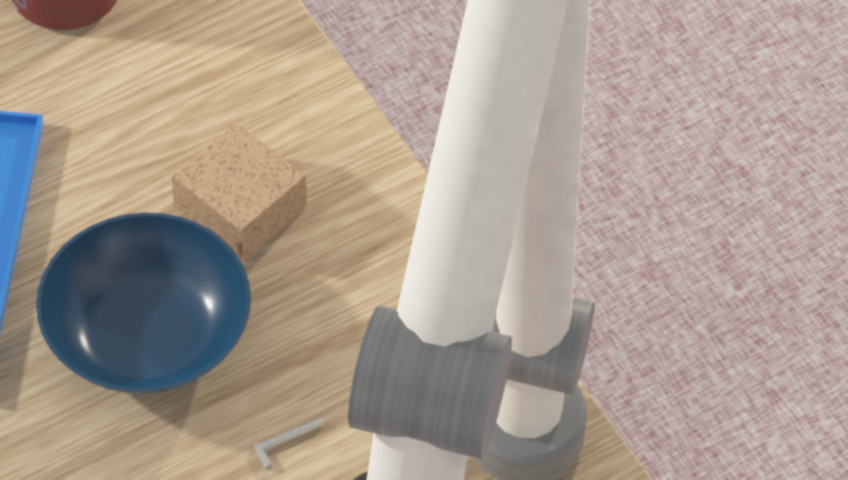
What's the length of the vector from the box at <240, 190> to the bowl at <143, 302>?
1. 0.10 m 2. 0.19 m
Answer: 1.
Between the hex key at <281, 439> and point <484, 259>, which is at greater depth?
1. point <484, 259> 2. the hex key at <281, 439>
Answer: 2.
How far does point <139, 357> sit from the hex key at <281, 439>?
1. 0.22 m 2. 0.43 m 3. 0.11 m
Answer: 3.
